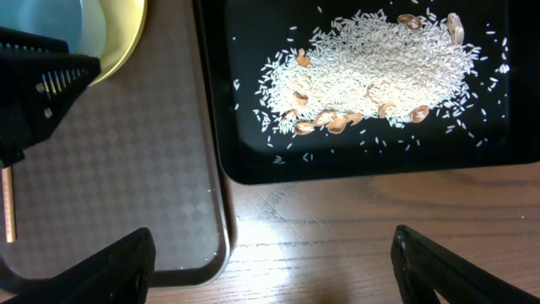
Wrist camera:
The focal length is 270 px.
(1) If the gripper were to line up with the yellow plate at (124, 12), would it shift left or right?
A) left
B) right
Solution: A
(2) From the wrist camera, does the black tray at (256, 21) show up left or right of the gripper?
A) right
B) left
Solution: B
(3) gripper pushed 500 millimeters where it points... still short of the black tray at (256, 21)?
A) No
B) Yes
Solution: A
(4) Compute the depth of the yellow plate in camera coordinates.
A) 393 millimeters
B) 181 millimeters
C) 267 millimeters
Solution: C
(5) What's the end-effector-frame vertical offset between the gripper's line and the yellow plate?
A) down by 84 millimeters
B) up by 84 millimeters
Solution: B
